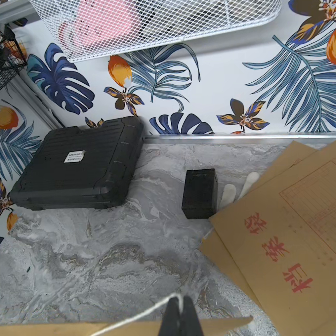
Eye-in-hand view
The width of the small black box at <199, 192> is 7.8 centimetres.
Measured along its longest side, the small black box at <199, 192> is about 11.0 centimetres.
